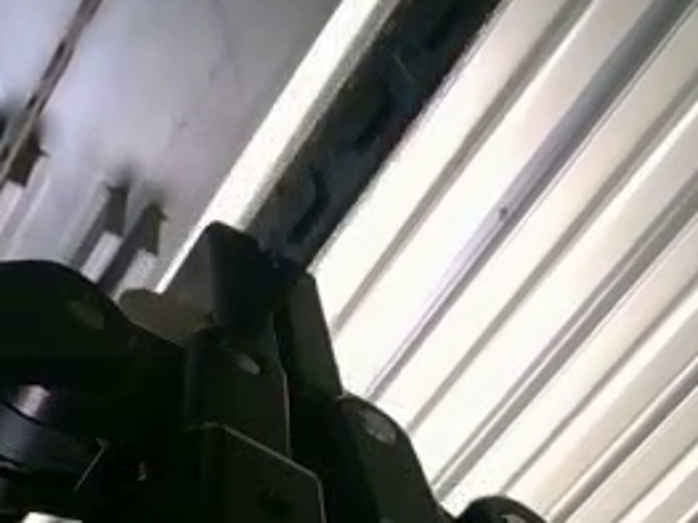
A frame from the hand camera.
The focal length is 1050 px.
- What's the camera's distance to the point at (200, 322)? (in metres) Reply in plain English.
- The camera sees the point at (200, 322) at a depth of 0.128 m.
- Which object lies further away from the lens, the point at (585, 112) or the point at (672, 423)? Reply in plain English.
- Given the point at (585, 112) and the point at (672, 423), the farther one from the lens is the point at (672, 423).
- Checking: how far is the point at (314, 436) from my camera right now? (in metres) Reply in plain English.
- The range from the camera to the point at (314, 436) is 0.119 m.
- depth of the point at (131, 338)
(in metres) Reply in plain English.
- Seen from the camera, the point at (131, 338) lies at a depth of 0.111 m.
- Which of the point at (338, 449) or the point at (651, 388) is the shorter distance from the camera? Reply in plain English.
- Between the point at (338, 449) and the point at (651, 388), the lens is nearest to the point at (338, 449).
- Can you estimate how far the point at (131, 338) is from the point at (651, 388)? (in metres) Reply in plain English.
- Measured point to point, the point at (651, 388) and the point at (131, 338) are 0.241 m apart.
